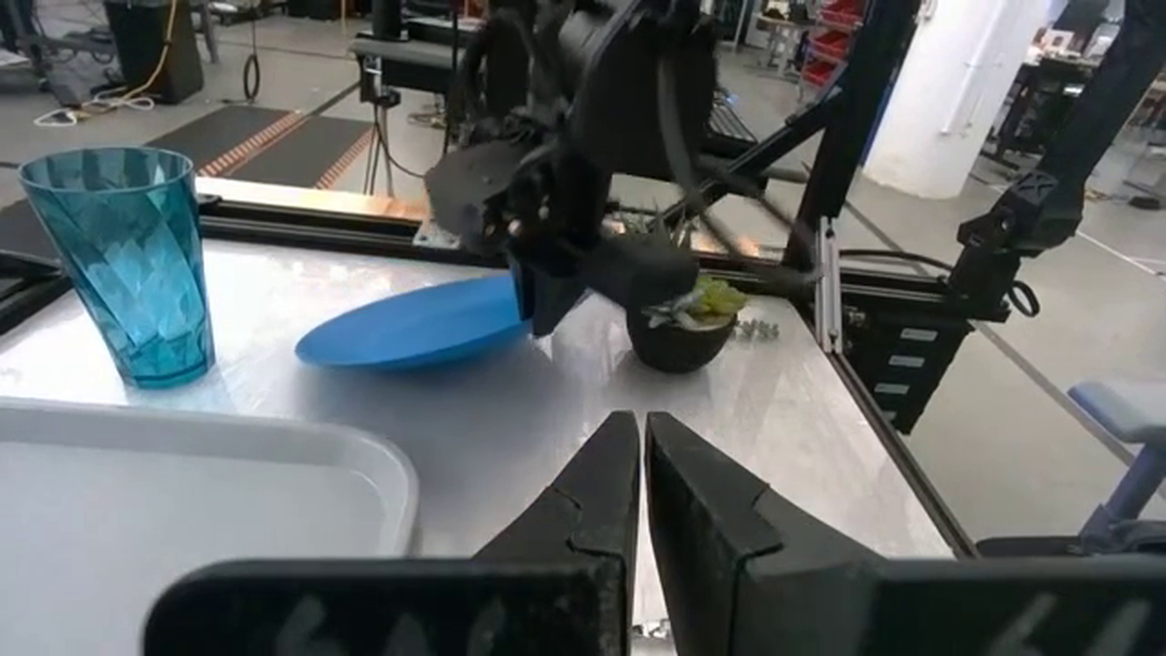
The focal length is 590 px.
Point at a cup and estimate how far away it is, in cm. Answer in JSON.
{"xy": [112, 194], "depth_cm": 36.2}
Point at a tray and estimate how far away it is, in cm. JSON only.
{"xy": [148, 494], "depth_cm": 35.6}
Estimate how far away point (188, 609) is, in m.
0.035
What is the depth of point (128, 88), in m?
3.732
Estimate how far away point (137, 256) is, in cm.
38.9
